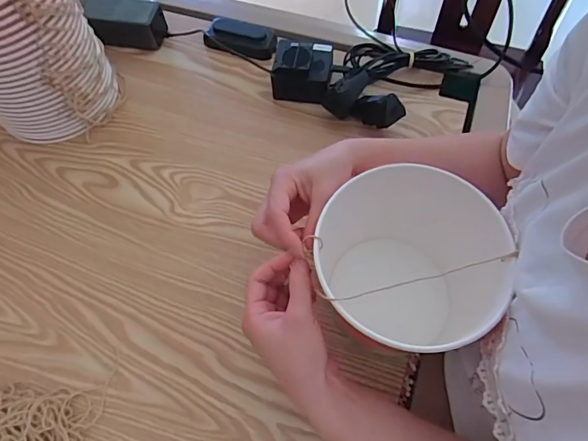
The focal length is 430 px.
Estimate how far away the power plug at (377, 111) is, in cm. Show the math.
Edge pixels: (350, 114), (405, 109)
Real size: about 7.2 cm
Apparent size = sqrt((405 - 350)^2 + (114 - 109)^2) = 55 px
Depth = focal length * real size / apparent size = 430 * 7.2 / 55 = 56.3 cm
